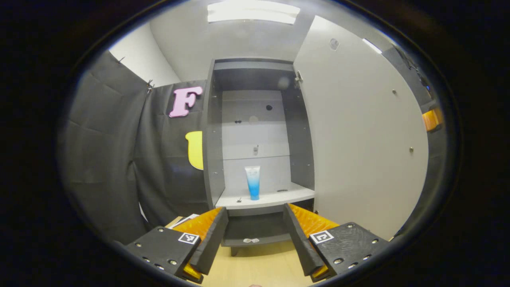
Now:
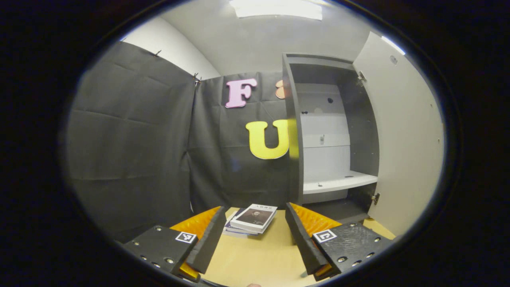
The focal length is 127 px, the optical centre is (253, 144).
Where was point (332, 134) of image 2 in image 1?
[268, 143]
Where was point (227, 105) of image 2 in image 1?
[170, 114]
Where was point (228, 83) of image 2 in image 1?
[175, 91]
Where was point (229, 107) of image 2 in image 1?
[172, 117]
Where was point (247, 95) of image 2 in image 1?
[190, 104]
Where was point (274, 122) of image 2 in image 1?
hidden
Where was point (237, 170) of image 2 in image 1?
[177, 181]
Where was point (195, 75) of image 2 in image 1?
[149, 82]
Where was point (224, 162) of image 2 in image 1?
[165, 172]
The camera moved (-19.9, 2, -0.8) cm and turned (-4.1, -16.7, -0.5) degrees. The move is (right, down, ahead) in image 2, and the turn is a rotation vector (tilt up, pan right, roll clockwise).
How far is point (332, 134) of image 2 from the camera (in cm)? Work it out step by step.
Same point in image 1: (268, 143)
Lens distortion: too large to triangulate
Depth by eye: about 66.3 cm
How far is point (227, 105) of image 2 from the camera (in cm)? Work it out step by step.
Same point in image 1: (170, 114)
Lens distortion: too large to triangulate
Depth by eye: about 108.3 cm
